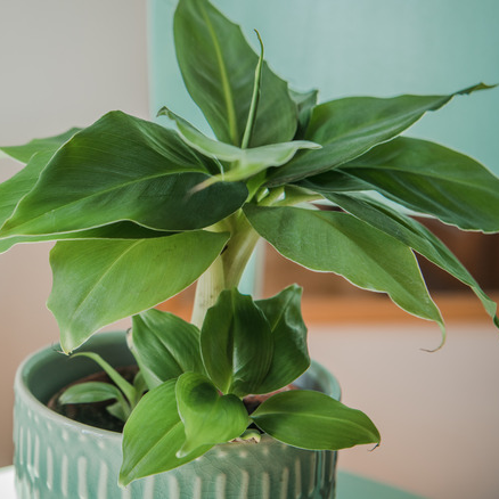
The breadth of the plant stem is about 0.015 meters.
Measured along its longest side, the pot rim located at (114, 337) is about 0.164 meters.
To fit around the large green leaf located at (123, 182), the fingers should spread 0.048 meters.
